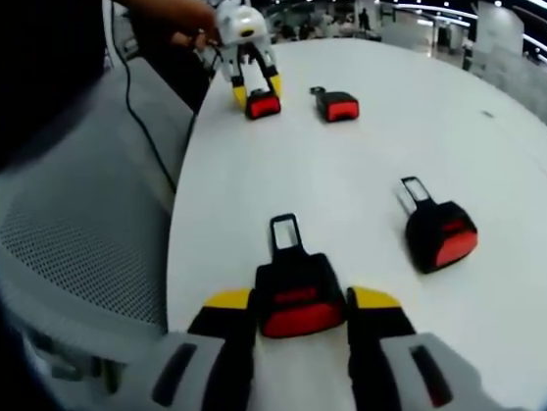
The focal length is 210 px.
lens-to-point column 285, row 92 distance	14.8 in
depth gap point column 247, row 187 vs point column 141, row 269	2.2 in
point-to-point distance point column 201, row 116–point column 141, row 269	12.8 in
estimated 3D distance, point column 223, row 115 to point column 207, row 149	4.6 in
